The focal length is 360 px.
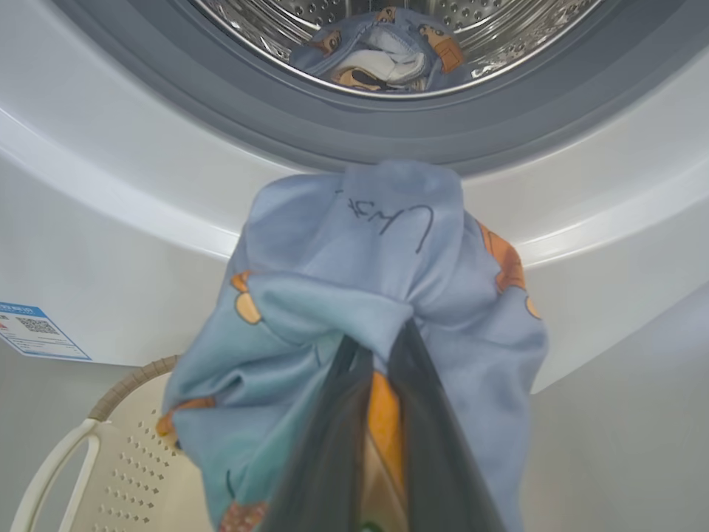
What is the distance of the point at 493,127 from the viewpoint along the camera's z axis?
20.8 centimetres

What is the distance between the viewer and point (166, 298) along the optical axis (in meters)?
0.291

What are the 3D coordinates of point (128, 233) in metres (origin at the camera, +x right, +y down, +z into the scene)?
(-0.137, -0.020, 0.233)

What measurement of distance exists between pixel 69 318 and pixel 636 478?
64.5 cm

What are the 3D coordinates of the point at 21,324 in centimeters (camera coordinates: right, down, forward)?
(-28.4, 5.0, 32.8)

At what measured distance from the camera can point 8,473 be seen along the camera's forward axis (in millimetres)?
353

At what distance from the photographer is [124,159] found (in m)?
0.210

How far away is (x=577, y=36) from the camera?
0.624ft

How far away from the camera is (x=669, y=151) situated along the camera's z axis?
190 mm

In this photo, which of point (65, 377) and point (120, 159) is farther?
point (65, 377)

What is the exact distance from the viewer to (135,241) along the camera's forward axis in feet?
0.782

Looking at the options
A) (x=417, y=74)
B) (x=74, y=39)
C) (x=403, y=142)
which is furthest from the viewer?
(x=417, y=74)

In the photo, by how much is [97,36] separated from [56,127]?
0.198 ft

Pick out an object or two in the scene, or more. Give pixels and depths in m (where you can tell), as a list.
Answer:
- blue label (23, 329): 0.335 m
- drum (503, 32)

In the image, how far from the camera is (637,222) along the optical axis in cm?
21.7

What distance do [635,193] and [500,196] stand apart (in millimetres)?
85

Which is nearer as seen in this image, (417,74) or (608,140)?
(608,140)

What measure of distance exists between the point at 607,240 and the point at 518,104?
110 millimetres
